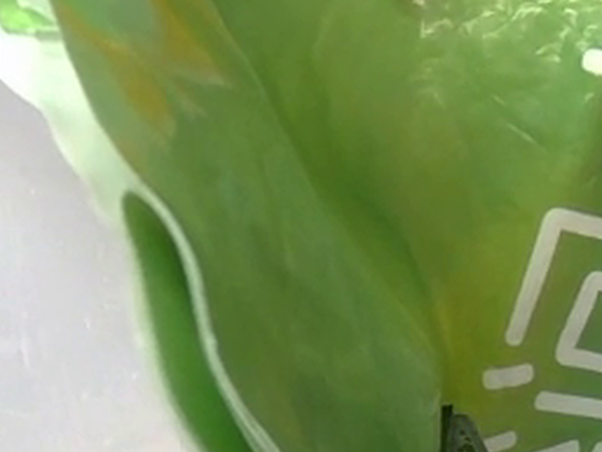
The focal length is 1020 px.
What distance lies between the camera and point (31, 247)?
0.649m

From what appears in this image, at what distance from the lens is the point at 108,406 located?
0.640m

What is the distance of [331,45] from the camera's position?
139 mm

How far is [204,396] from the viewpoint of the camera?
0.081m

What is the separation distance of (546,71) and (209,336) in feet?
0.279

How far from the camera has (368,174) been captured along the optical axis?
0.455 feet

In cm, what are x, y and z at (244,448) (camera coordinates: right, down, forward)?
(-0.4, 1.8, 8.1)

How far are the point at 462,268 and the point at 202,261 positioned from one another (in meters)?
0.066

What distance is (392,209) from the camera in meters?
0.140

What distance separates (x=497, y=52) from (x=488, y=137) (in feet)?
0.043

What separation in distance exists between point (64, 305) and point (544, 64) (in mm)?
536

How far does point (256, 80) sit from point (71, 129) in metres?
0.045

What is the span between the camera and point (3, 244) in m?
0.642

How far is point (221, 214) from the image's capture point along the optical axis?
93 millimetres

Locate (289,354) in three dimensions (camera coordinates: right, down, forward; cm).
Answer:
(-0.1, 1.2, 9.3)

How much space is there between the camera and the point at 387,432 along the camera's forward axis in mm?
106

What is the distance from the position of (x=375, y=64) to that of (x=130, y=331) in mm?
540

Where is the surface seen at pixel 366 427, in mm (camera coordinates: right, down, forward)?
(7, 20, 101)
